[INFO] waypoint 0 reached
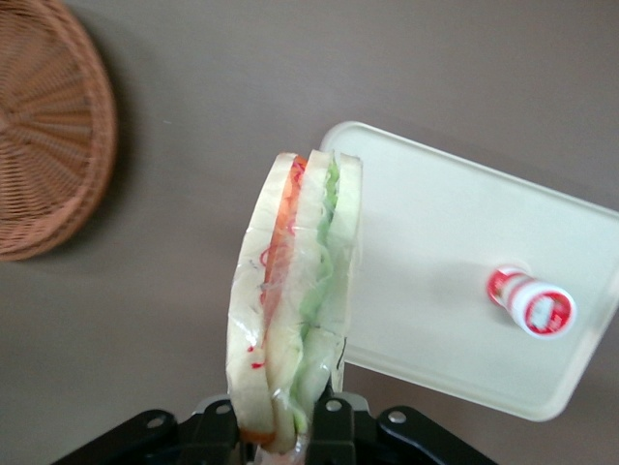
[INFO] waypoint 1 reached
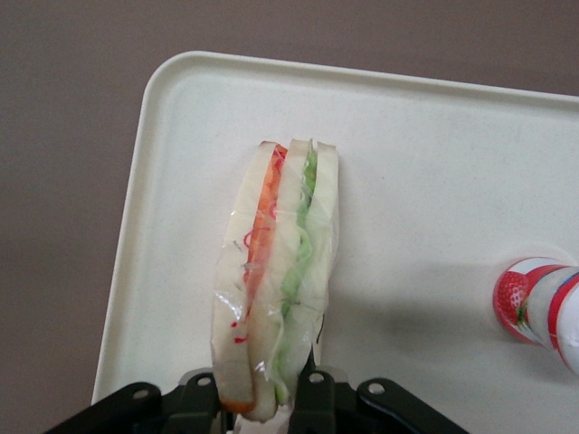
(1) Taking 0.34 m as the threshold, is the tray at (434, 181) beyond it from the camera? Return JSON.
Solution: {"answer": false}
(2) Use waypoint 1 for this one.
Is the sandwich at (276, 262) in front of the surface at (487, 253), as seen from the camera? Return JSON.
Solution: {"answer": true}
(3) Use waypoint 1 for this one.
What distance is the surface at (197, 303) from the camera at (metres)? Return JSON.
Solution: {"answer_m": 0.217}
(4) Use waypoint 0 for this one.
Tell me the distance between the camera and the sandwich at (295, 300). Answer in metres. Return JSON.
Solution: {"answer_m": 0.118}
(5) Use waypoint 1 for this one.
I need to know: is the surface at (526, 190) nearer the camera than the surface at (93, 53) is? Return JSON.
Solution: {"answer": true}
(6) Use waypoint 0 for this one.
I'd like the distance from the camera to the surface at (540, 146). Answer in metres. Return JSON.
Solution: {"answer_m": 0.399}
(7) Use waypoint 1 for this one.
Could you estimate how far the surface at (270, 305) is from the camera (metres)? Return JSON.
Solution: {"answer_m": 0.115}
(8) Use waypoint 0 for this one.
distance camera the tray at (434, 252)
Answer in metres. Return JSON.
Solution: {"answer_m": 0.419}
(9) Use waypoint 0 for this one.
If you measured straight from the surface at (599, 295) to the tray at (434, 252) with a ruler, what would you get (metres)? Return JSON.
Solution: {"answer_m": 0.193}
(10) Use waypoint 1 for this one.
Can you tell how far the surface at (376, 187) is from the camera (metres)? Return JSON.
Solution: {"answer_m": 0.206}
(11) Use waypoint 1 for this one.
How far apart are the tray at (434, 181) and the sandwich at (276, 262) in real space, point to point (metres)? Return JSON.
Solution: {"answer_m": 0.125}
